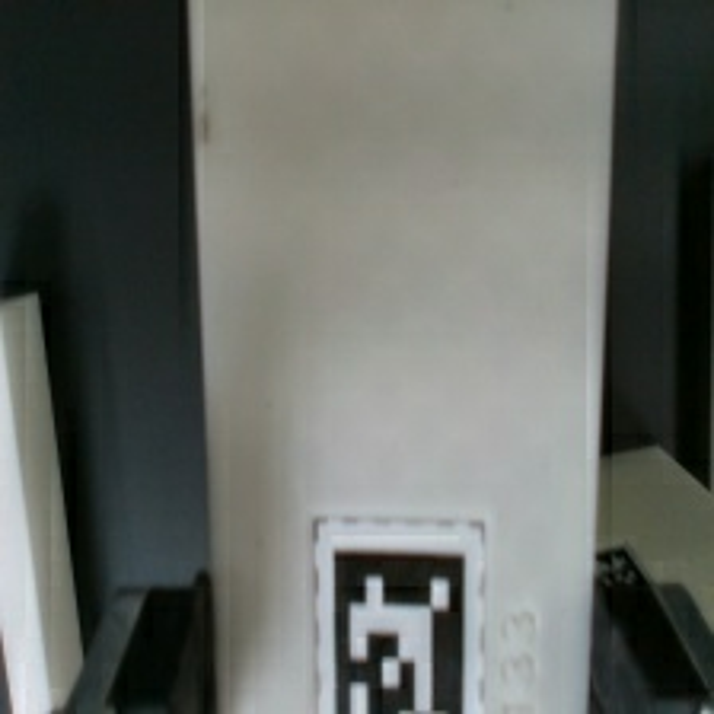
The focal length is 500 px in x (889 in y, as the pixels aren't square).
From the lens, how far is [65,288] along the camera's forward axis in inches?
10.58

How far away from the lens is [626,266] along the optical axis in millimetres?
270

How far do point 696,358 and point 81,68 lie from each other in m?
0.336

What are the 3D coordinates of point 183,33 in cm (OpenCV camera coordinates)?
(-9.1, -9.1, 25.6)

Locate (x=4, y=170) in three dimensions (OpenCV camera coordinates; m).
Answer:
(-0.185, -0.053, 0.261)

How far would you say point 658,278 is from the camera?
271 millimetres

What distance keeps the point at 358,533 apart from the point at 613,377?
0.222 metres

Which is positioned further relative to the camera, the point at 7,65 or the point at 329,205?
the point at 7,65

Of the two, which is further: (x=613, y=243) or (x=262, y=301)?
(x=613, y=243)

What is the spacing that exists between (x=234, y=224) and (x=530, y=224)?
0.058 meters

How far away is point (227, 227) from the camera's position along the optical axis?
99 mm

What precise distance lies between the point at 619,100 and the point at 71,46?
0.280 m

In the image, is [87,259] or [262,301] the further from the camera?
[87,259]

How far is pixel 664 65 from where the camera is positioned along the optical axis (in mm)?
258

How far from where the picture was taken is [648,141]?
0.861 ft

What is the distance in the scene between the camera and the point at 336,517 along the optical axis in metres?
0.104

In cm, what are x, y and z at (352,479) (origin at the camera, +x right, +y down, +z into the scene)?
(-0.2, 1.5, 10.3)

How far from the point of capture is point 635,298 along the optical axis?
0.891ft

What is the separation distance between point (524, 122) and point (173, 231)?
21.3 centimetres

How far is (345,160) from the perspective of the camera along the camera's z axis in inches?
3.86

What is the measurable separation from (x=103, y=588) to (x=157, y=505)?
0.141 feet
